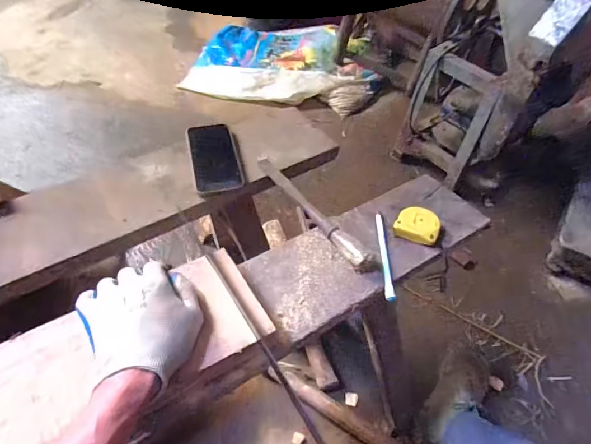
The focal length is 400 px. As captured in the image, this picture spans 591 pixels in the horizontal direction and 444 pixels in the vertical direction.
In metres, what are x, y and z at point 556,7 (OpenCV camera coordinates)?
(0.566, -0.464, 0.864)

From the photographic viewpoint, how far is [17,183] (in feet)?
4.240

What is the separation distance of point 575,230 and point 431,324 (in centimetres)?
48.2

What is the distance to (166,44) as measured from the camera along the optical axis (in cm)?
185.3

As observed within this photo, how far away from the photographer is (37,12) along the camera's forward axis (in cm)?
192.3

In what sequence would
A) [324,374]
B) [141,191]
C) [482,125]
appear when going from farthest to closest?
[482,125]
[324,374]
[141,191]

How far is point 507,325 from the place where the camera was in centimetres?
96.3

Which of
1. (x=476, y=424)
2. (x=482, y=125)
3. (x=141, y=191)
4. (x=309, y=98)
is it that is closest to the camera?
(x=141, y=191)

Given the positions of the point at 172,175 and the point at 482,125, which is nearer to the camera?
the point at 172,175

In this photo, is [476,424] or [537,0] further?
[537,0]

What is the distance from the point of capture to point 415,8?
1.616 m

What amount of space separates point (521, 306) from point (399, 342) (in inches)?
14.01

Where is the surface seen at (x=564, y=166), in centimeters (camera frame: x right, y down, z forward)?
(73.8, -15.3, 109.3)

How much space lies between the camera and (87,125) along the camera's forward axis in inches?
58.71

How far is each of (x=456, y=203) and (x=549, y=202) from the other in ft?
2.173

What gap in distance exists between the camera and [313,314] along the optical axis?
18.97 inches

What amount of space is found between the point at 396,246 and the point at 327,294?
0.129 meters

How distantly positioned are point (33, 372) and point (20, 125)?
1.407m

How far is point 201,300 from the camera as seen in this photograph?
0.446m

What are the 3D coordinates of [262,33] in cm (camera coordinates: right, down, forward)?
(-15.5, -89.0, 188.4)

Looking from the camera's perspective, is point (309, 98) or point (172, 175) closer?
point (172, 175)

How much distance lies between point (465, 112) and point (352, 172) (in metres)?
0.417

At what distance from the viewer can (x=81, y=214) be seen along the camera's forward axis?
56.2 cm
